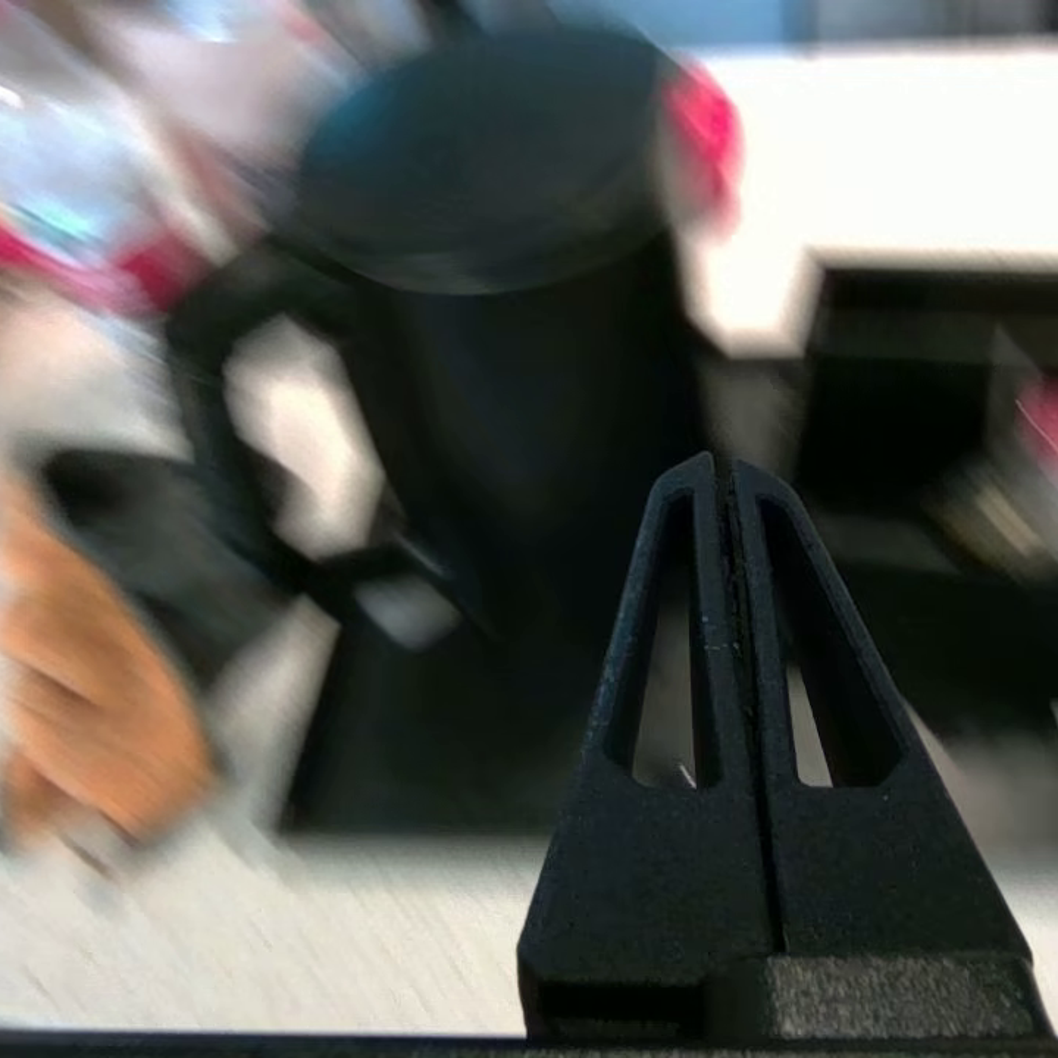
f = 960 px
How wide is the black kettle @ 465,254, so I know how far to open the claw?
0.152 m.

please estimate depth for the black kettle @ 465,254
0.237 m.

